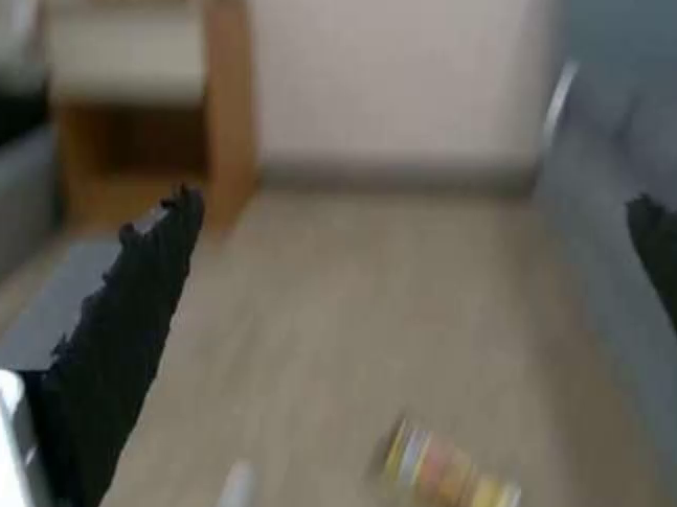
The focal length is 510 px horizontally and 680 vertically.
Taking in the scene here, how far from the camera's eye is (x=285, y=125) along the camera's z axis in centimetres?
149.5

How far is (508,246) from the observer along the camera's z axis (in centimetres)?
118.4

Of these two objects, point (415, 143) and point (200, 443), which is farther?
point (415, 143)

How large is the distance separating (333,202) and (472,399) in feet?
2.41

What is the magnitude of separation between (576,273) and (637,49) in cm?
47.3

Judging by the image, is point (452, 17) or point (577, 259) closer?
point (577, 259)

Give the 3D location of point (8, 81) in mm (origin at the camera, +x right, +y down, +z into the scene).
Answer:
(-718, -286, 1138)

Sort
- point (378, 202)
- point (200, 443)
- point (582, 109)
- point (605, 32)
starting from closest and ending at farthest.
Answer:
point (200, 443), point (582, 109), point (605, 32), point (378, 202)

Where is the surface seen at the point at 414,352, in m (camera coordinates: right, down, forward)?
(0.134, 0.128, 0.885)

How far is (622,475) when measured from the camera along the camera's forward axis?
0.66 m

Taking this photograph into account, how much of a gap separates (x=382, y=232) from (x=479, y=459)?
628 millimetres

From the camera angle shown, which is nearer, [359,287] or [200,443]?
[200,443]

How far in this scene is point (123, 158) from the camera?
1.47m

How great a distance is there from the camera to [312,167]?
151.7 centimetres

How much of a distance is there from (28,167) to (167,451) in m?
0.70

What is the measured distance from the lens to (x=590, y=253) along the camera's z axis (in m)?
0.88

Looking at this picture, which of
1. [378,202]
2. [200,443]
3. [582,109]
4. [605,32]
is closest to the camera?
[200,443]

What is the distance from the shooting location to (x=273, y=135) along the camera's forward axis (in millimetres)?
1506

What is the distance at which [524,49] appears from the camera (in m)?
1.33

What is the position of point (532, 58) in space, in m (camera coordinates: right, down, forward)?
(0.533, -0.403, 1.335)

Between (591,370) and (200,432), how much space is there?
62.6cm

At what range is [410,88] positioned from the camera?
1410 millimetres

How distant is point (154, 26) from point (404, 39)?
645 millimetres
